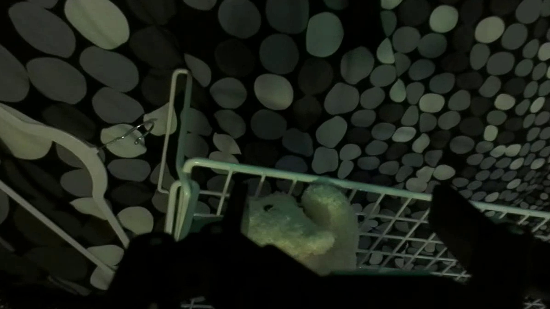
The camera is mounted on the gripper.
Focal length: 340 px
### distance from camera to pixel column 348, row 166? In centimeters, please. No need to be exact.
46 centimeters.

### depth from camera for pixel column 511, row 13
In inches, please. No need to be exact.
14 inches.

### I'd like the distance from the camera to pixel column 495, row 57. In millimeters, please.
394 millimeters.

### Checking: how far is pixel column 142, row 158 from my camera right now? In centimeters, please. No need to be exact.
46 centimeters.

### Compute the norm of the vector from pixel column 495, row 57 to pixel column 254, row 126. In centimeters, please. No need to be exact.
29 centimeters.

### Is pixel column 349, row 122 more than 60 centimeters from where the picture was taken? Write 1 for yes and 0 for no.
0

